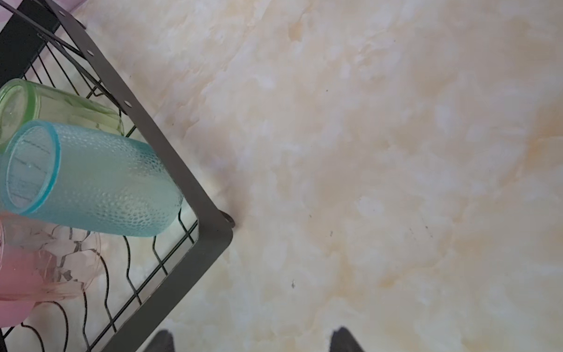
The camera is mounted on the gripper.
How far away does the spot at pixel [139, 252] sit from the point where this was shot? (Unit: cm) That's 28.2 cm.
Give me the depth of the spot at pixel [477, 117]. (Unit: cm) 23.9 cm or so.
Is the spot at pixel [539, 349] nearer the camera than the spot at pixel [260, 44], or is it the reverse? Should be the spot at pixel [539, 349].
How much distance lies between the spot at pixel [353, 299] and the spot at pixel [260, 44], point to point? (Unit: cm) ~23.3 cm
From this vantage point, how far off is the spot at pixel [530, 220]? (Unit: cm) Its depth is about 21.7 cm.
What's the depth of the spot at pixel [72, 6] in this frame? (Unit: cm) That's 46.4 cm.
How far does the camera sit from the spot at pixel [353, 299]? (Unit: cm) Roughly 23.9 cm.
